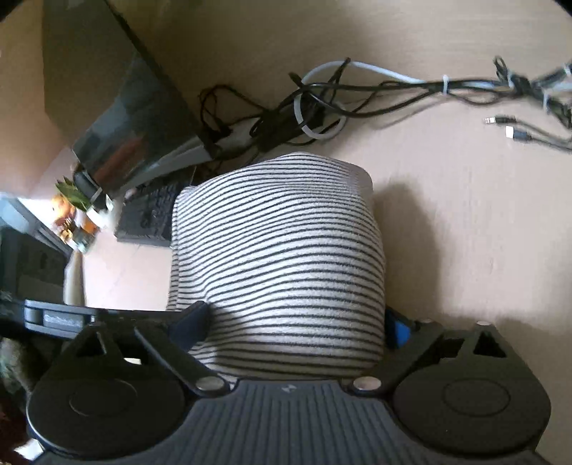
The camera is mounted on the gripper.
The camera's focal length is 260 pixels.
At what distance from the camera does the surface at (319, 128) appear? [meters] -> Maybe 0.345 m.
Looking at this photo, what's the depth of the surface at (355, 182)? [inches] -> The depth is 6.0 in.
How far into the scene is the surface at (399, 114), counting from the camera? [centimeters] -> Depth: 26.9 cm.
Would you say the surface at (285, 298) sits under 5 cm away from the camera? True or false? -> false
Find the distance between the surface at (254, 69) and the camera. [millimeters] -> I'd estimate 373 mm.
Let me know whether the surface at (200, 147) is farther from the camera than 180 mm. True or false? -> true
